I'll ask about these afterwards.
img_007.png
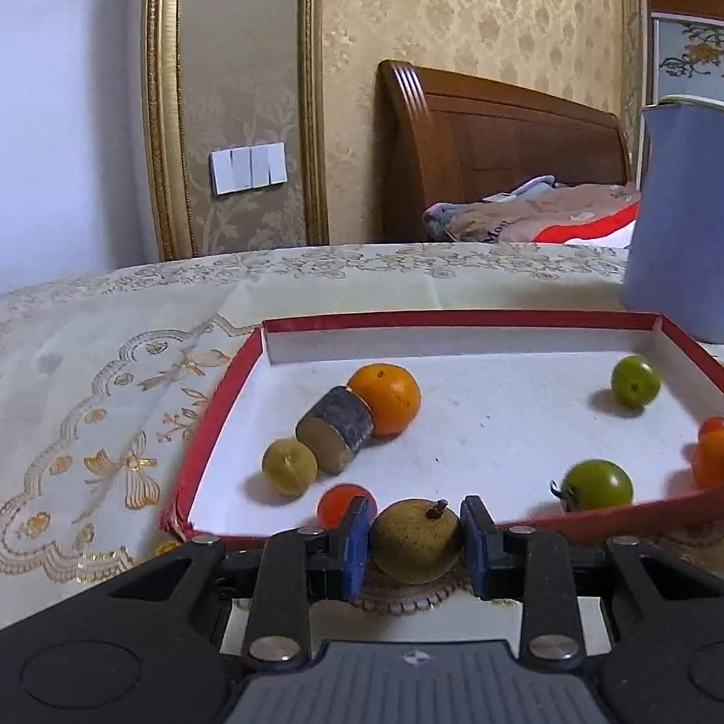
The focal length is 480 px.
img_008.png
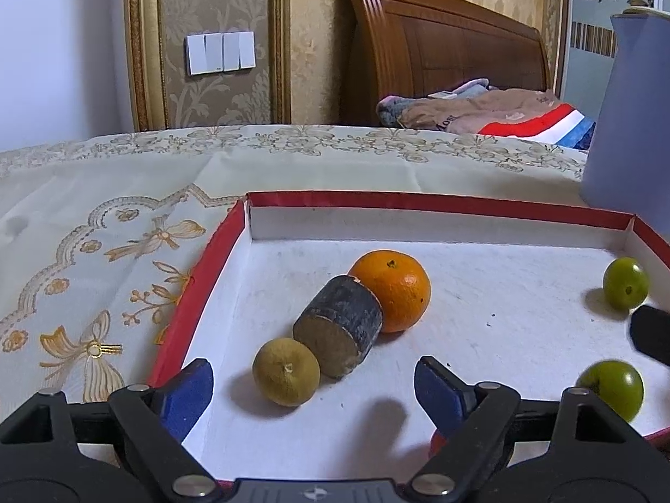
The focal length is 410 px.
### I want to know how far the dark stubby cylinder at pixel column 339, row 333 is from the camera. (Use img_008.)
16.2 centimetres

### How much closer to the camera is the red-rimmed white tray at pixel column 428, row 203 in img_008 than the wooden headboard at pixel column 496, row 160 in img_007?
110.1 centimetres

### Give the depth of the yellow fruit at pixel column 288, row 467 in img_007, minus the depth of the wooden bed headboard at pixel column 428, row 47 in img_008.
-97.6 centimetres

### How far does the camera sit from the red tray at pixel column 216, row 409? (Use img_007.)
24.4 centimetres

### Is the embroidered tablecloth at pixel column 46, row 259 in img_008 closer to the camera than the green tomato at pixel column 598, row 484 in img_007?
No

